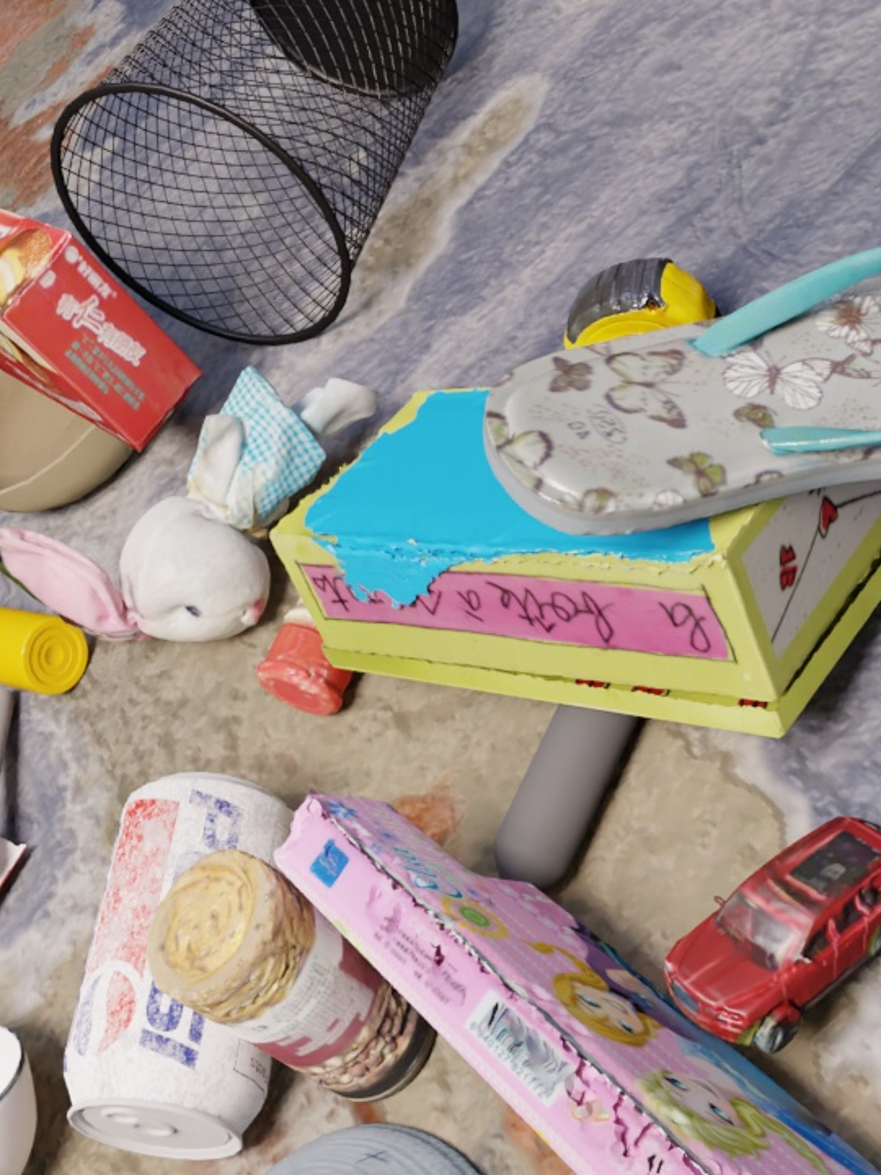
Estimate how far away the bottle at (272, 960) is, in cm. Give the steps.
Edges: (163, 897), (429, 1056)
True size ≈ 11.2 cm
Apparent size = sqrt((429 - 163)^2 + (1056 - 897)^2) = 310 px
Focal length ≈ 1500 px
Distance from the camera = focal length * true size / apparent size = 1500 * 11.2 / 310 = 54.2 cm
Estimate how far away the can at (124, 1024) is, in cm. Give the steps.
Edges: (219, 773), (155, 1158)
True size ≈ 15.5 cm
Apparent size = sqrt((219 - 155)^2 + (1158 - 773)^2) = 390 px
Distance from the camera = focal length * true size / apparent size = 1500 * 15.5 / 390 = 59.6 cm
